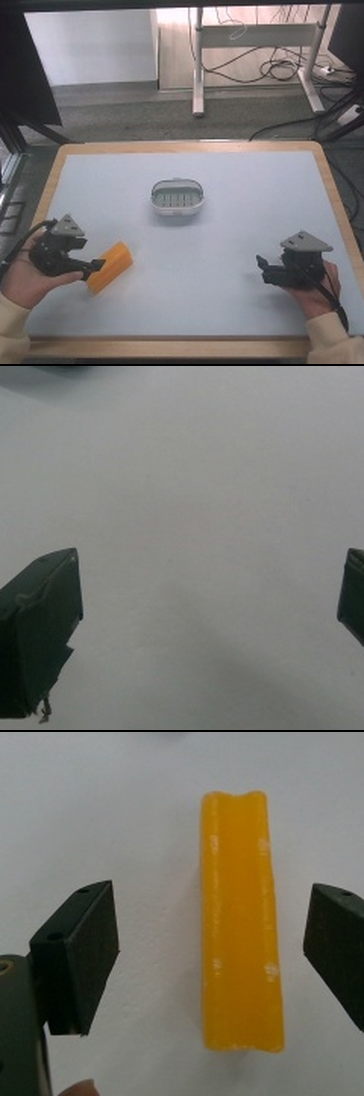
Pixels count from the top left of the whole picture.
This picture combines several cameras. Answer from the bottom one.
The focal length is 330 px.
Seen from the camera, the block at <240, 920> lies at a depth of 0.131 m.
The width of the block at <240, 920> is 0.030 m.
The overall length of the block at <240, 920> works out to 0.106 m.
